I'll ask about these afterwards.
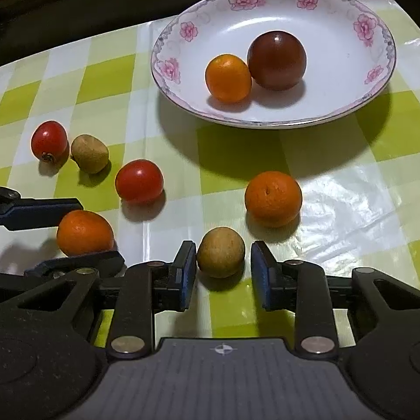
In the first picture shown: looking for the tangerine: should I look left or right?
left
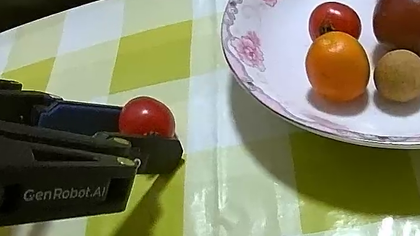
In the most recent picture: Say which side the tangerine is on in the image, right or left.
right
